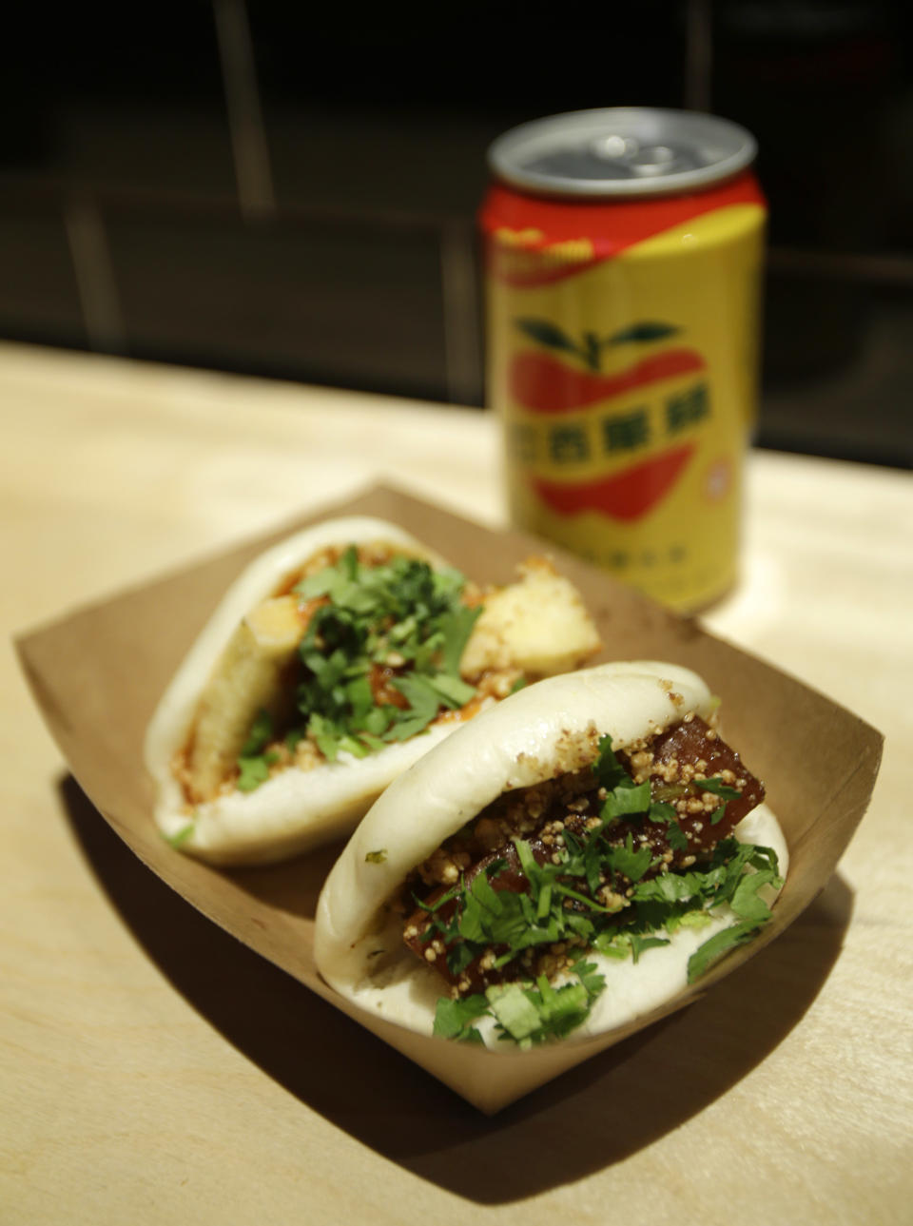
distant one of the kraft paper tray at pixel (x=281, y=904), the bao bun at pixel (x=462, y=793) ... The kraft paper tray.
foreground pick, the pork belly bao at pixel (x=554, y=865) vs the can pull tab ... The pork belly bao.
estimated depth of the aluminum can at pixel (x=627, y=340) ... 41cm.
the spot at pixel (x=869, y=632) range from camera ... 46cm.
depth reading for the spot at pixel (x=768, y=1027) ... 34cm.
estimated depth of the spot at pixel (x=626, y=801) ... 33cm.
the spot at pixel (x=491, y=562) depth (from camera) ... 44cm.
